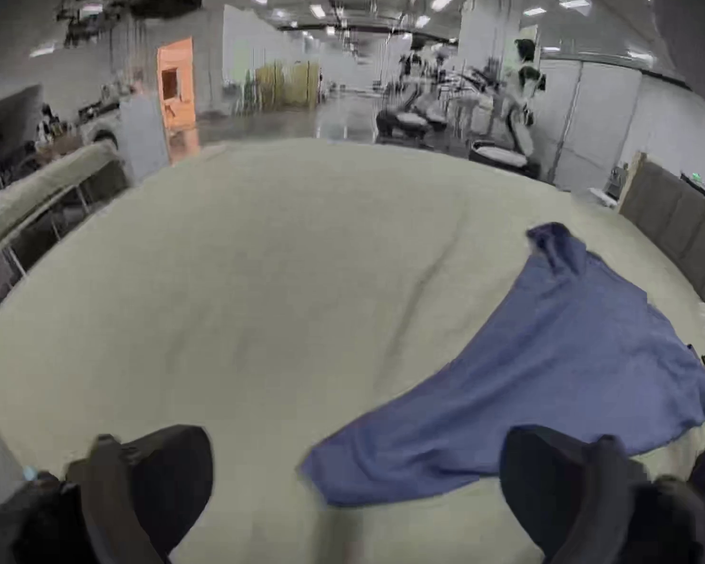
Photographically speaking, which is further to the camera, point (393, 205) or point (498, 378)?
point (393, 205)

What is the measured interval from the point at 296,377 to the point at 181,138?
5397mm

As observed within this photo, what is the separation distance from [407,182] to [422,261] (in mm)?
346

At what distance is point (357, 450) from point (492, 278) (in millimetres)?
299

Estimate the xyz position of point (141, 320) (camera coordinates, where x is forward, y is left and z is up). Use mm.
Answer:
(261, 255, -42)

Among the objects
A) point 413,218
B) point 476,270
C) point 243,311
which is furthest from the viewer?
point 413,218

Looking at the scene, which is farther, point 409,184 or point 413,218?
point 409,184

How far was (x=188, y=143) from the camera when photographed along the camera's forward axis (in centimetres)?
342.3

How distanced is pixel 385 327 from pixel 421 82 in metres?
3.873

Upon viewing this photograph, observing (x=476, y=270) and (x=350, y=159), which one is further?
(x=350, y=159)

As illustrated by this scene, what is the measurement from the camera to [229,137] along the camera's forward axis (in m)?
3.574

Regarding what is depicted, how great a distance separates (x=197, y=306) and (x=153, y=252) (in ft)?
0.615

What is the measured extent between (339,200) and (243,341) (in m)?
0.349

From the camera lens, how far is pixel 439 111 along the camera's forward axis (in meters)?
4.158

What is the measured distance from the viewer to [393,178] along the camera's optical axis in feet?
2.121

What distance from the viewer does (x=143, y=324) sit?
0.257 metres

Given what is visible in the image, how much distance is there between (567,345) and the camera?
0.262 metres

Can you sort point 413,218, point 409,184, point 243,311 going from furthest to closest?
point 409,184
point 413,218
point 243,311

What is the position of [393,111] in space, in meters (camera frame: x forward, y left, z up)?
(3.264, -0.557, 2.380)

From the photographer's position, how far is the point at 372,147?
36.04 inches

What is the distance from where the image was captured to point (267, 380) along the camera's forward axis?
22.3 cm

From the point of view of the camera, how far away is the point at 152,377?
0.682ft

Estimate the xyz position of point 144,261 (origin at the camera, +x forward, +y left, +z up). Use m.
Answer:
(0.351, 0.332, 0.039)
